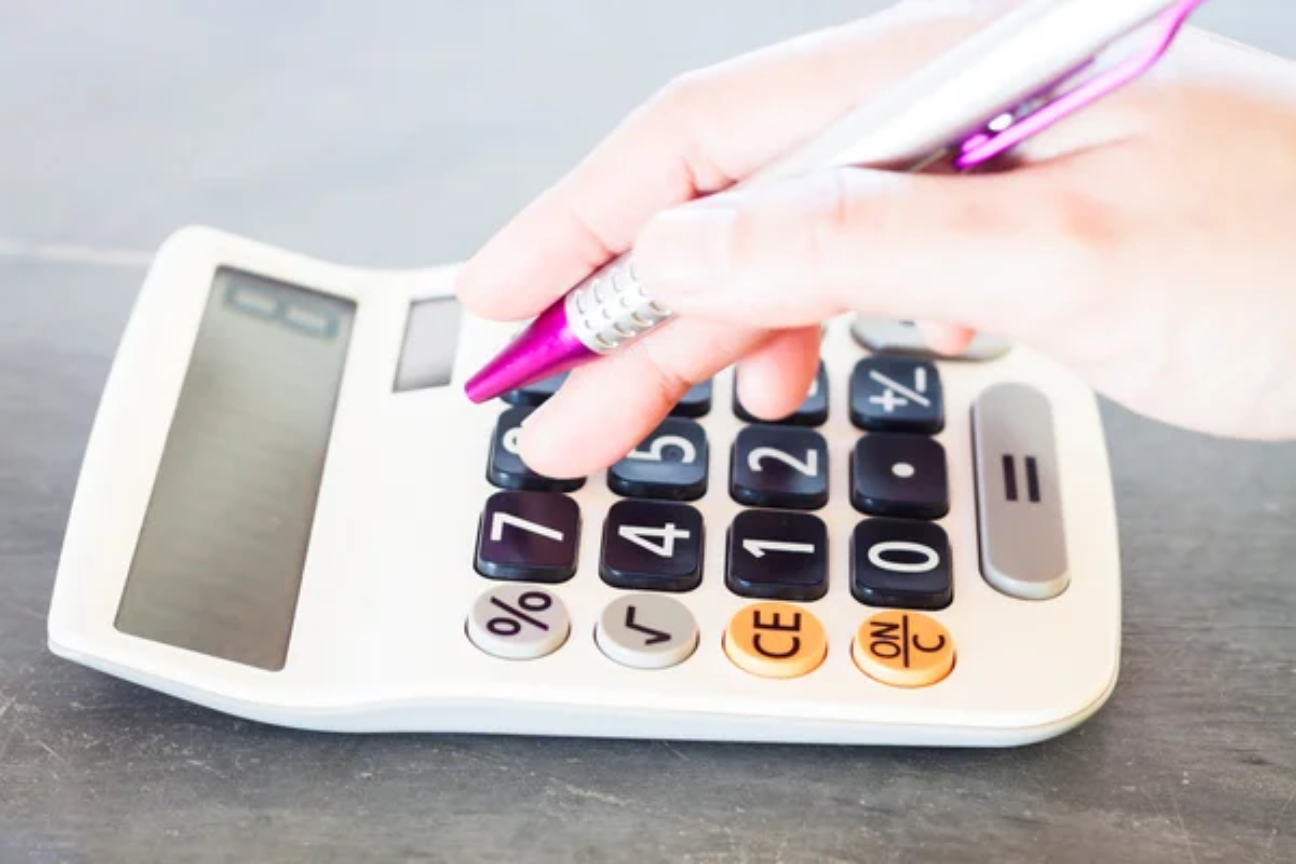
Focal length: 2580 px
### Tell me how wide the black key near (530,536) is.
approximately 1.4cm

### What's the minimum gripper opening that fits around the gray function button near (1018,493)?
approximately 1.1cm

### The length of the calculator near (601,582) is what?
approximately 14.0cm

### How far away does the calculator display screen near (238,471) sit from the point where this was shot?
approximately 35.5cm

